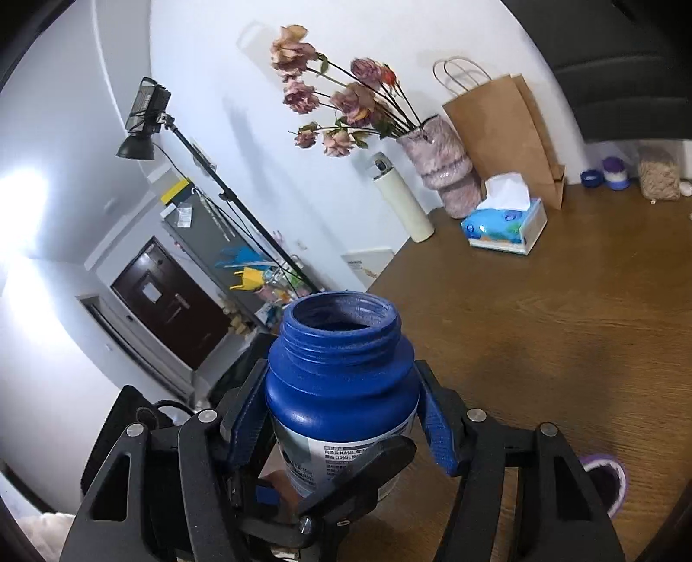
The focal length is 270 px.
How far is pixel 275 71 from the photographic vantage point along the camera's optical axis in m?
0.64

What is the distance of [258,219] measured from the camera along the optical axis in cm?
191.5

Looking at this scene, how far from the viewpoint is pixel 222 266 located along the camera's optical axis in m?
2.54

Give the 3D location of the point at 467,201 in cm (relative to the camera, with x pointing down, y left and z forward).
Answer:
(-21.2, -28.9, 53.5)

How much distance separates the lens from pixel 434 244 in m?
0.57

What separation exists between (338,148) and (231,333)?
4.01m

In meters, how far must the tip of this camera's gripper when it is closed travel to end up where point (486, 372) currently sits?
0.23

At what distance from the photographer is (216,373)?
3500mm

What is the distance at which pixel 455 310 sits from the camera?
384 mm

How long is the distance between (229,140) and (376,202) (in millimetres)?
984

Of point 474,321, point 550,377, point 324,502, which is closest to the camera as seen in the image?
point 324,502

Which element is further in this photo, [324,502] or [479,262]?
[479,262]

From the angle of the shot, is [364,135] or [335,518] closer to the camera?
[335,518]

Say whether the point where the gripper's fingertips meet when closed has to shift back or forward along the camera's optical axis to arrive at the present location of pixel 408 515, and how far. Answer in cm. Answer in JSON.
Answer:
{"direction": "forward", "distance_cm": 6.7}

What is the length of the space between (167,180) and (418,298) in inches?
135.55

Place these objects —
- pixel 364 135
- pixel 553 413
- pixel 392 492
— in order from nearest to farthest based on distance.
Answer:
1. pixel 553 413
2. pixel 392 492
3. pixel 364 135

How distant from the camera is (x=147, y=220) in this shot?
131.88 inches

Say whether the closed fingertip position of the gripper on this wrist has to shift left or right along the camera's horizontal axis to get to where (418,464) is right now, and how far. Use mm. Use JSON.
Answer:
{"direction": "right", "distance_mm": 83}

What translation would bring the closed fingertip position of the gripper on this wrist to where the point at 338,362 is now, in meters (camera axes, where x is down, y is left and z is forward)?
(-0.016, 0.002, -0.050)

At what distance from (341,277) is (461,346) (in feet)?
4.55

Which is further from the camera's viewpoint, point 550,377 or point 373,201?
point 373,201

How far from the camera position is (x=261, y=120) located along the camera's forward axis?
91.3 centimetres

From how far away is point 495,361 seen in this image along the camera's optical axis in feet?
0.90

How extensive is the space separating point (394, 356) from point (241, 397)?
0.06 meters

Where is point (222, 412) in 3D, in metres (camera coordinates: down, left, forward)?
(0.039, 0.040, 0.076)

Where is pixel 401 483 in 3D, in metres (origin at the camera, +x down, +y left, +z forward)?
(0.209, -0.066, 0.232)

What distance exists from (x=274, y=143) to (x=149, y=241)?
3591mm
